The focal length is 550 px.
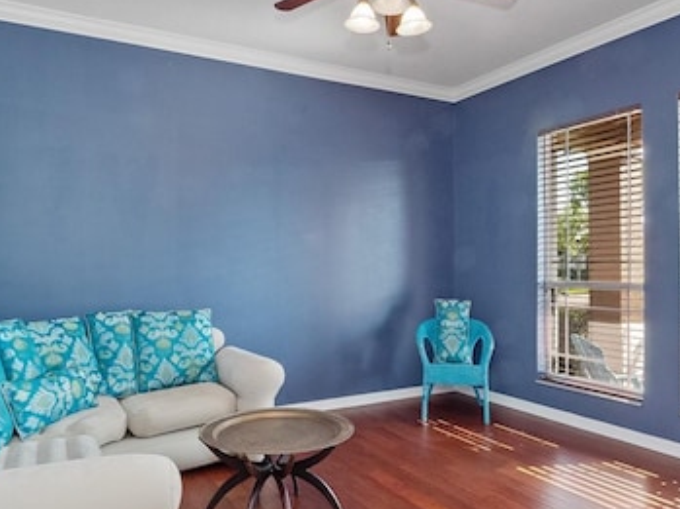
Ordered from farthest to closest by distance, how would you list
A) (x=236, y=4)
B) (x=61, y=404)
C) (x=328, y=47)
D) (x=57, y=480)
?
(x=328, y=47), (x=236, y=4), (x=61, y=404), (x=57, y=480)

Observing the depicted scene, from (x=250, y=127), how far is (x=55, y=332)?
2.06 metres

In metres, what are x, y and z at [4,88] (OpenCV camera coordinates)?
(-2.12, -1.04, 3.53)

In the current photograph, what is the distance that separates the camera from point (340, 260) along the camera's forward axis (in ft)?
15.2

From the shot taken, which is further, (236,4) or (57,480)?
(236,4)

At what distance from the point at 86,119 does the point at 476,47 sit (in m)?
2.86

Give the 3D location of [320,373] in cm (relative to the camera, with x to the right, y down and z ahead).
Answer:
(-16, 99, 451)

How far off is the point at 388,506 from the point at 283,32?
314cm

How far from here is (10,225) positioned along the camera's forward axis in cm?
353

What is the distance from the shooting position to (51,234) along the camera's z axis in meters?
3.64

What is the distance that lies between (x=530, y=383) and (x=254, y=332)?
7.47 ft

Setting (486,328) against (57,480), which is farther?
(486,328)

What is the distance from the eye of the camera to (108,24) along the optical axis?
3777 millimetres

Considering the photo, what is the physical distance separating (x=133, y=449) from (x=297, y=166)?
2451mm

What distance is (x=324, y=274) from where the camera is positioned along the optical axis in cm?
455

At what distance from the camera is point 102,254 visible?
3.78 metres

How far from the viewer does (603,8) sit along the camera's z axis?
3.52 meters

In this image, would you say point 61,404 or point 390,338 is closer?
point 61,404

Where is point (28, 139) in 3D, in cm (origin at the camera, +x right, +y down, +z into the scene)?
(-201, -74, 359)

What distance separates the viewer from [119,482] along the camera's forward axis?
1.47m

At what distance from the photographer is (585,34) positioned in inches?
153

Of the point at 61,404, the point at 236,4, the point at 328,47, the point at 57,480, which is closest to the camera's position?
the point at 57,480

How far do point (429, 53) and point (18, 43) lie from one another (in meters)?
2.87
